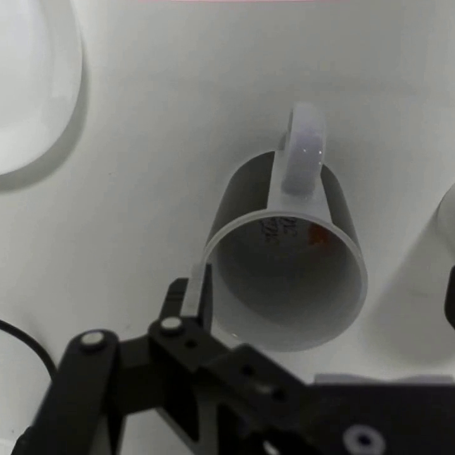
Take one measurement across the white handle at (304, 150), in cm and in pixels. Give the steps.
Real size ≈ 1.8 cm
Opposite edges: (286, 147), (323, 153)
Size in pixels = sqrt((323 - 286)^2 + (153 - 147)^2) = 37 px
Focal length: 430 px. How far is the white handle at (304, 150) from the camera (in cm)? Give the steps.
Distance from the camera = focal length * real size / size in pixels = 430 * 1.8 / 37 = 20.9 cm
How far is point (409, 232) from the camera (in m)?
0.308
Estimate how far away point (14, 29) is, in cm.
26.5
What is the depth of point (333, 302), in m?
0.238
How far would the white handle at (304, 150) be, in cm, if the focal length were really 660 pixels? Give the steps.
Distance from the camera = focal length * real size / size in pixels = 660 * 1.8 / 37 = 32.1 cm
